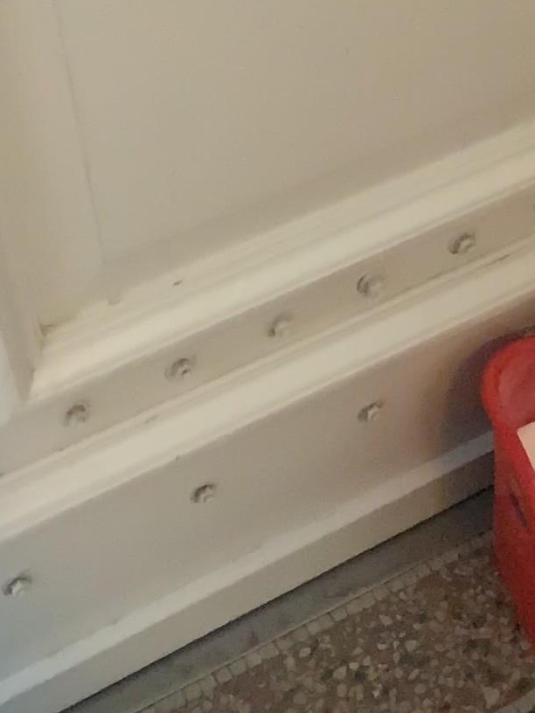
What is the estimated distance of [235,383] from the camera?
1128 millimetres

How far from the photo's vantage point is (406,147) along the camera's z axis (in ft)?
3.47

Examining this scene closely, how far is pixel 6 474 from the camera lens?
1079 mm

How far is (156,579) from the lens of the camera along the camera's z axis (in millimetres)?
1279

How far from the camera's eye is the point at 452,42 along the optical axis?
100 cm

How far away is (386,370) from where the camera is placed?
1225 mm

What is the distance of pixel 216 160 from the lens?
3.17ft

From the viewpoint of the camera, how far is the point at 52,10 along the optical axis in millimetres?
816

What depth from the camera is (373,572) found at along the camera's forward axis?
140cm
